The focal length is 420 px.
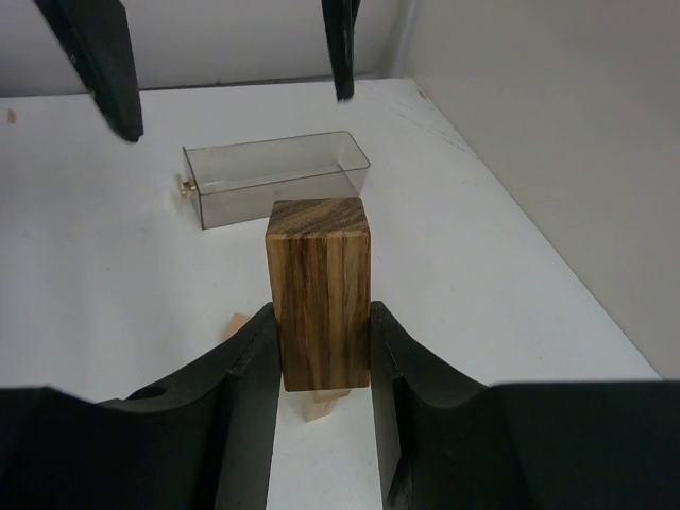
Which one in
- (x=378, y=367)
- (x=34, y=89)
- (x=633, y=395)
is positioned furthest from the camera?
(x=34, y=89)

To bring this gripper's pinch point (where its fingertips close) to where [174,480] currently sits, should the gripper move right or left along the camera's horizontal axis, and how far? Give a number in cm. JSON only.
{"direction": "left", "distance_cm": 1.8}

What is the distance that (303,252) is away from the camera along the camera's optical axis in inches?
4.76

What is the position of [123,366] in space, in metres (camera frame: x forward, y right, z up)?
(0.395, -0.207, -0.102)

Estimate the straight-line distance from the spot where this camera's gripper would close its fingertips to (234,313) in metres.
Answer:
0.296

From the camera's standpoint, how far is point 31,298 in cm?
41.7

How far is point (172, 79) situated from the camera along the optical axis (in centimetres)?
74.2

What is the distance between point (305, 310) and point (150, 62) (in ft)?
2.427

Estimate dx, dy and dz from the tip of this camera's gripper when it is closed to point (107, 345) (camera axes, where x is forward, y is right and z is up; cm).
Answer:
(25.4, -22.2, -6.6)

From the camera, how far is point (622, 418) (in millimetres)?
32

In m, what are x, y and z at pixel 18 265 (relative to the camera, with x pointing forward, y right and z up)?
(0.435, -0.339, -0.007)

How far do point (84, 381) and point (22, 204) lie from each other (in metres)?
0.243

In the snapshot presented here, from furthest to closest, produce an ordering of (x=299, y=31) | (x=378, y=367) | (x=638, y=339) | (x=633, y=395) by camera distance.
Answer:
1. (x=299, y=31)
2. (x=638, y=339)
3. (x=378, y=367)
4. (x=633, y=395)

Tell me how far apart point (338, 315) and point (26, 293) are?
427 millimetres

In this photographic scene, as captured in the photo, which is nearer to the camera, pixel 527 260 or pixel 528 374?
pixel 528 374

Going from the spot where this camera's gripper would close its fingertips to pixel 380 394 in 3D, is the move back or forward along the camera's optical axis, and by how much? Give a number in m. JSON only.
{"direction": "back", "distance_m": 0.036}

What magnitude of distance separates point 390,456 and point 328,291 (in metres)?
0.051

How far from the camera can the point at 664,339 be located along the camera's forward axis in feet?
1.639

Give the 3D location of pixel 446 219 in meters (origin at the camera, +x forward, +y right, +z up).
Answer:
(0.609, 0.152, 0.056)

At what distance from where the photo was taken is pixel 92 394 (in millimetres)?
375

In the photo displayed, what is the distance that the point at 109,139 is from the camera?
1.874 feet

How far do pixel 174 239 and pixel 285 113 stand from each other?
1.008 feet

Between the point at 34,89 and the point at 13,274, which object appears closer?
the point at 13,274

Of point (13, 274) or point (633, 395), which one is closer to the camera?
point (633, 395)

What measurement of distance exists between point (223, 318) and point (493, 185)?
475 millimetres

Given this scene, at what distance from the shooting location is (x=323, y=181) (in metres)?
0.538

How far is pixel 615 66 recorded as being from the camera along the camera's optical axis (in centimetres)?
47.9
